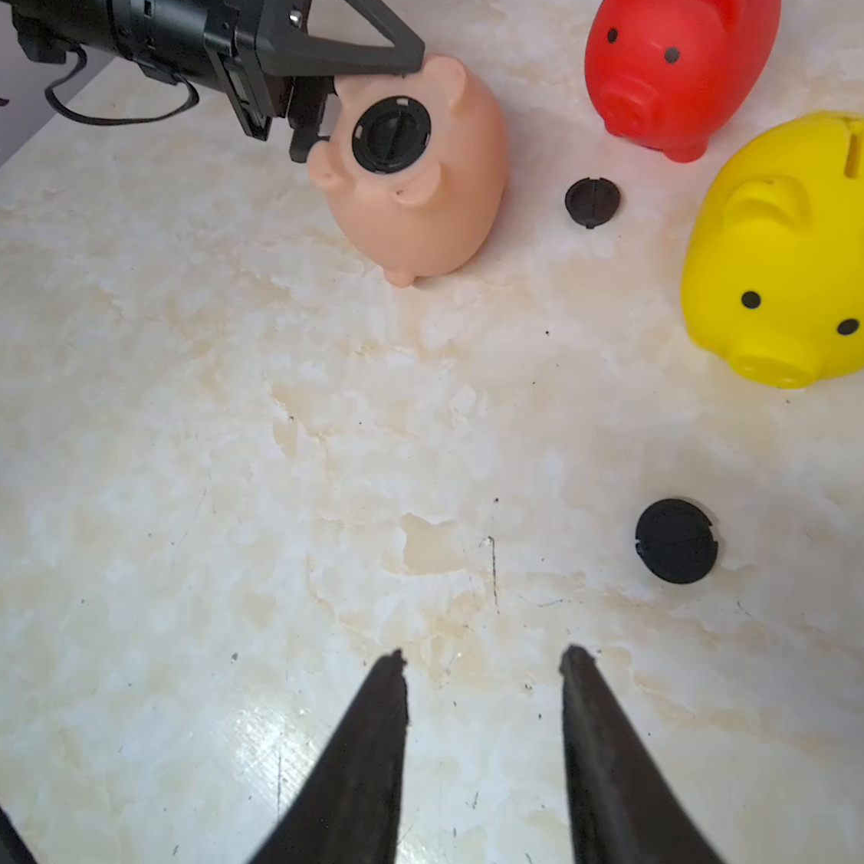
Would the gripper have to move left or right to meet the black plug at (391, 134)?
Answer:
left
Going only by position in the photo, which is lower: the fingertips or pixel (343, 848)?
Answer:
pixel (343, 848)
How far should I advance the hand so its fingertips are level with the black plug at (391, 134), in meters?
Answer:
0.237
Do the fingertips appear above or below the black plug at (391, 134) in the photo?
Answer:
below
